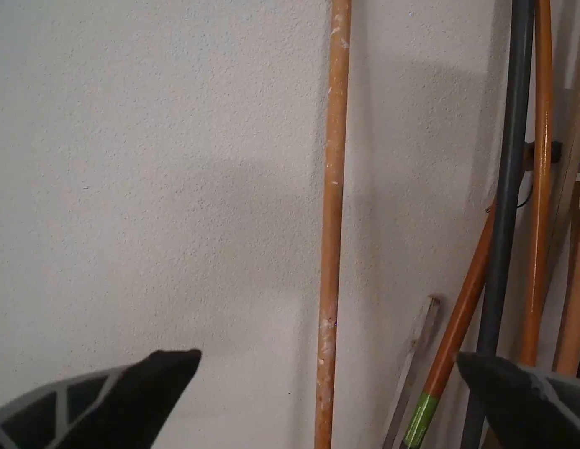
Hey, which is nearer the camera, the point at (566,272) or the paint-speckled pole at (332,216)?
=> paint-speckled pole at (332,216)
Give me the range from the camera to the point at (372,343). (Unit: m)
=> 0.66
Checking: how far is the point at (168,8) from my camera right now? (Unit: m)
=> 0.49
